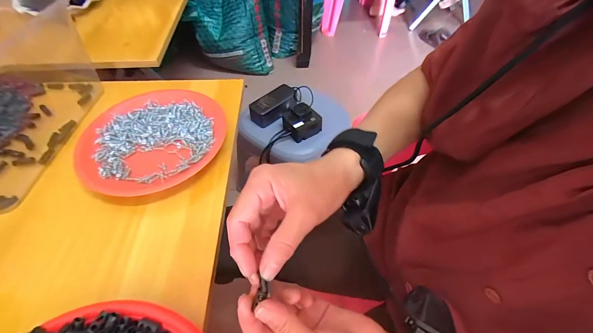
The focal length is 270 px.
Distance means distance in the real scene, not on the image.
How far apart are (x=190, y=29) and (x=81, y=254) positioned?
44.55 inches

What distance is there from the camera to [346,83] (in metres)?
1.802

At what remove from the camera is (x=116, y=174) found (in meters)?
0.351

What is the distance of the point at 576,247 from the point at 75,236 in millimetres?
482

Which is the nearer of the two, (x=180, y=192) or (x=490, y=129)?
(x=490, y=129)

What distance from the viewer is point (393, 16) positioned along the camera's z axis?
1.675 metres

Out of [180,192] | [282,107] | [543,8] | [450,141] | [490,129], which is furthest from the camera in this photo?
[282,107]

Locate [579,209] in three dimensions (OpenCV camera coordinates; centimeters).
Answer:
(18.8, 2.8, 17.9)

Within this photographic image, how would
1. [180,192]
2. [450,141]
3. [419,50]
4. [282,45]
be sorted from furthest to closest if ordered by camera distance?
[419,50]
[282,45]
[180,192]
[450,141]

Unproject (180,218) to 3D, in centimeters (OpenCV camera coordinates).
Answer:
(-14.2, 6.4, 33.1)

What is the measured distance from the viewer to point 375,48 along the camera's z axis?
69.24 inches

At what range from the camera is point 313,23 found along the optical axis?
1369mm

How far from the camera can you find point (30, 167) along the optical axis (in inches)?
14.34

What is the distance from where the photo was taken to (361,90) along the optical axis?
1861mm

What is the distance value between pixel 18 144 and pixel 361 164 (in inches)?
18.86

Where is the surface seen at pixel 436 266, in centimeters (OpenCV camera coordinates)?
(13.8, 9.9, 26.6)

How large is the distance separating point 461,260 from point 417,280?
0.160 feet

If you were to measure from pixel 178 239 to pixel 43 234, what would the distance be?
169mm

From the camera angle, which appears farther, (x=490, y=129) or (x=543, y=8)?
(x=490, y=129)

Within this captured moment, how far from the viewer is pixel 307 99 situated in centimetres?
76.8

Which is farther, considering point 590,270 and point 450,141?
point 450,141

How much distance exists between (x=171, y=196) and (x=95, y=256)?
0.108 metres

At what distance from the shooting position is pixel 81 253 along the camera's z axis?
12.61 inches
